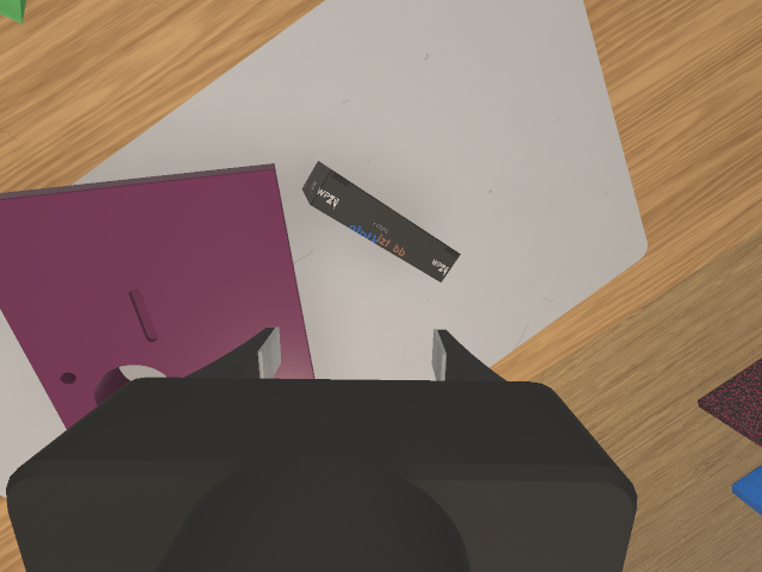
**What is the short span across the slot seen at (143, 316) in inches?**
0.2

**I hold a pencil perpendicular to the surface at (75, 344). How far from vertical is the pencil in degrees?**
0

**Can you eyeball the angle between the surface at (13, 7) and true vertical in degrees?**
64

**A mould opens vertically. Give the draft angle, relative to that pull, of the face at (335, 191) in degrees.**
90

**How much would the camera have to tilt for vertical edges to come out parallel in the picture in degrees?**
63

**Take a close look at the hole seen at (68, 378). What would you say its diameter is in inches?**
0.3

